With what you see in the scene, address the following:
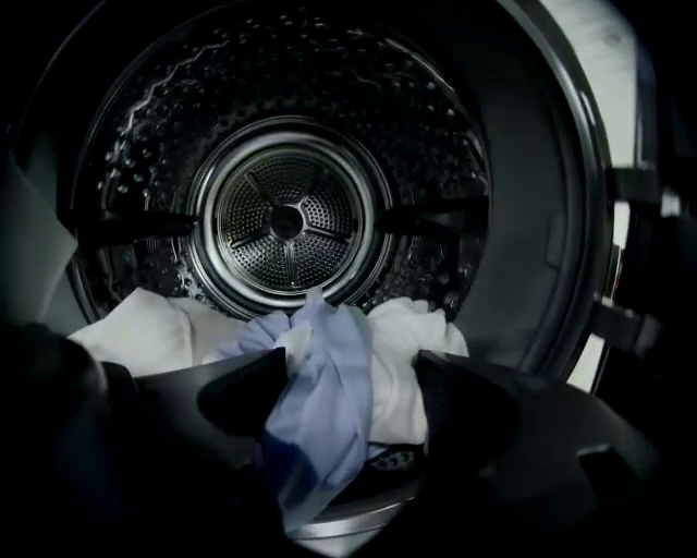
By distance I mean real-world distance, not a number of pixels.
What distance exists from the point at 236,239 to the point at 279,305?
8.98 inches

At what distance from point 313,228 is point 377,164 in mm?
253

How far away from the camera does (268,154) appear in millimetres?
367

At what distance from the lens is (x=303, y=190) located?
0.424 metres

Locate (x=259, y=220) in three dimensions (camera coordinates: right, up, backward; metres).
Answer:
(-0.258, 0.149, -0.418)

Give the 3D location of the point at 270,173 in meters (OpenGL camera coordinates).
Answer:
(-0.224, 0.277, -0.390)

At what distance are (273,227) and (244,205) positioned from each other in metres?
0.107

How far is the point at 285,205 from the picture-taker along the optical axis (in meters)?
0.425

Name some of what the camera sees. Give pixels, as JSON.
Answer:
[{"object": "lavender cloth", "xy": [327, 403]}]

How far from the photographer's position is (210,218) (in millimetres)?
367

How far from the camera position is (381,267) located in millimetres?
475

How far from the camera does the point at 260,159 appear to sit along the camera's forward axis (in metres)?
0.368

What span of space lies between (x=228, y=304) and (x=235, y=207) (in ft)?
0.896

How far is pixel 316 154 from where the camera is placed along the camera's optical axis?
39.3cm

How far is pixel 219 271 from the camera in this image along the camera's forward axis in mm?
396
